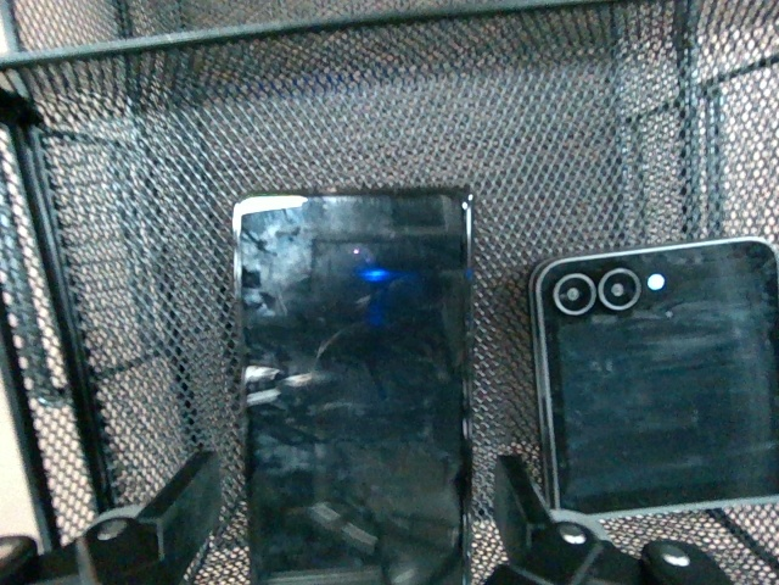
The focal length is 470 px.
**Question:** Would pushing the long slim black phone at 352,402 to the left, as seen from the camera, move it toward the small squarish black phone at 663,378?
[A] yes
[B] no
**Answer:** [B] no

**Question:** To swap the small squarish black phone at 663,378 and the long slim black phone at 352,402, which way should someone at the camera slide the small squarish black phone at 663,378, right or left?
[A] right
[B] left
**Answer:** [B] left

